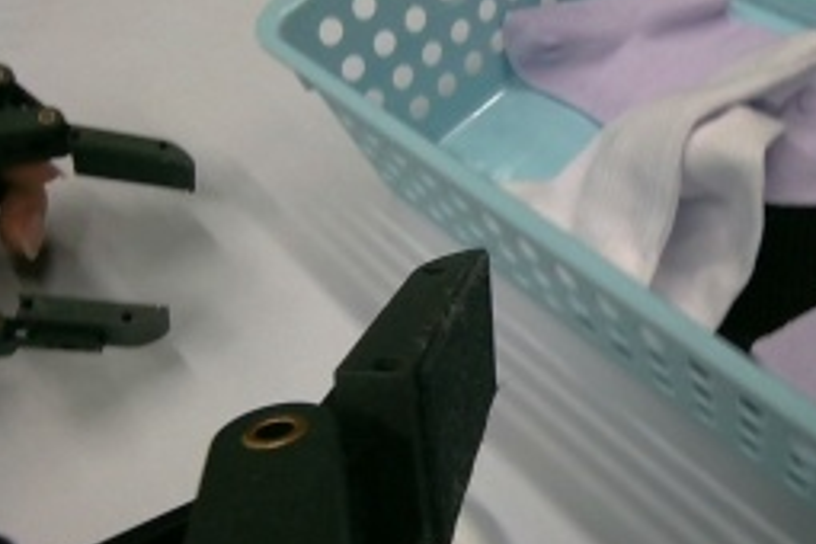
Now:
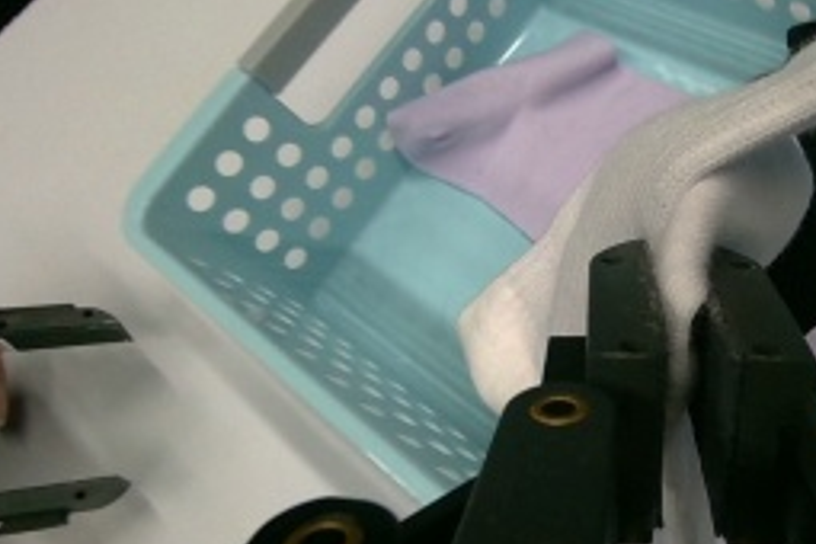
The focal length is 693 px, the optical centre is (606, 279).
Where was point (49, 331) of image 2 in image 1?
[120, 153]
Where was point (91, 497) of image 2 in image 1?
[137, 322]
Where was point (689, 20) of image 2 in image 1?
out of view
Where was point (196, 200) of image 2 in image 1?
[327, 30]
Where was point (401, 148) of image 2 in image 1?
[509, 53]
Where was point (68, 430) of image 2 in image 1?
[98, 280]
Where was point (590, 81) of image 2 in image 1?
[700, 24]
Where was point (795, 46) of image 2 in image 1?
out of view
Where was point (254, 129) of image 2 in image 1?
out of view
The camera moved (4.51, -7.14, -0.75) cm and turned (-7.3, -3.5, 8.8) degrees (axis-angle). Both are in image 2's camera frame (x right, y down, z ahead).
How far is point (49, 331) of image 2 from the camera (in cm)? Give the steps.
In image 1: (120, 153)
Lens distortion: small
Without the rotation = (120, 153) rotated by (7.3, 3.5, -8.8) degrees = (150, 139)
Disparity in y = 139 - 331 = -192 px
Pixels from centre = 139 - 279 = -140 px
Depth = (focal length × move down - pixels from centre × move ahead) / disparity = (693 × (-7.14) - (-140) × (-0.75)) / (-192) = (-4948.02 - 105) / (-192) = -5053.02 / (-192) = 26.3 cm
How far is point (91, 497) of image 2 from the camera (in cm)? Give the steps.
In image 1: (137, 322)
Lens distortion: small
Without the rotation = (137, 322) rotated by (7.3, 3.5, -8.8) degrees = (204, 299)
Disparity in y = 299 - 497 = -198 px
Pixels from centre = 299 - 279 = 20 px
Depth = (focal length × move down - pixels from centre × move ahead) / disparity = (693 × (-7.14) - 20 × (-0.75)) / (-198) = (-4948.02 - (-15)) / (-198) = -4933.02 / (-198) = 24.9 cm
